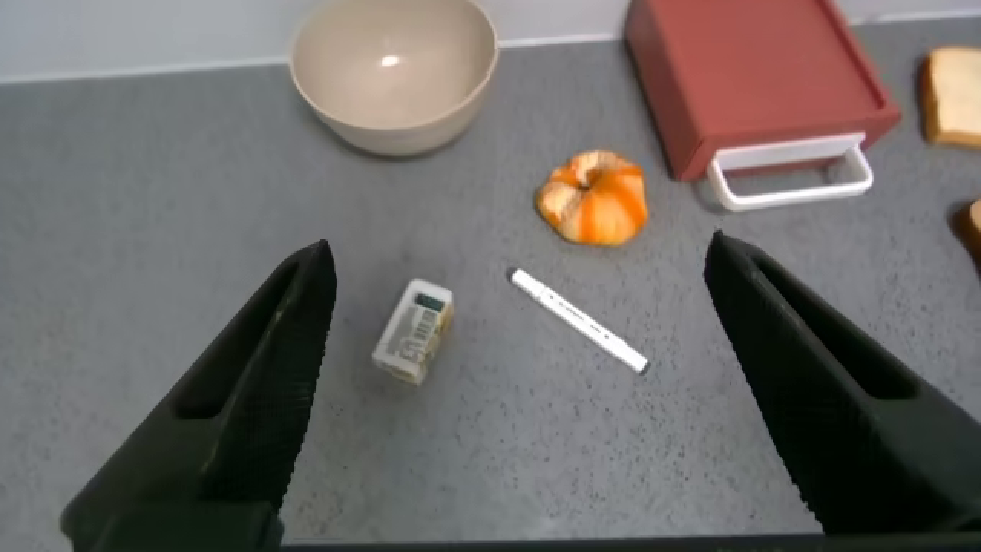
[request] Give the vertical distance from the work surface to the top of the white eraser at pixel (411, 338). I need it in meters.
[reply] 0.043 meters
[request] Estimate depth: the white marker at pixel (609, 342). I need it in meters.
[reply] 0.437 meters
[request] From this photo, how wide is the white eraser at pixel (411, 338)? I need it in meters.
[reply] 0.047 meters
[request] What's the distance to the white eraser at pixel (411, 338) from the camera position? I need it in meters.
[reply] 0.410 meters
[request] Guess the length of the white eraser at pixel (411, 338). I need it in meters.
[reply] 0.082 meters
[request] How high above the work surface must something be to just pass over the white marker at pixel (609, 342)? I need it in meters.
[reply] 0.015 meters
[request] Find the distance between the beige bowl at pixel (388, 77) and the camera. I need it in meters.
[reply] 0.552 meters
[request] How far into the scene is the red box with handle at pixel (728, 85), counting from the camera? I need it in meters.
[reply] 0.477 meters
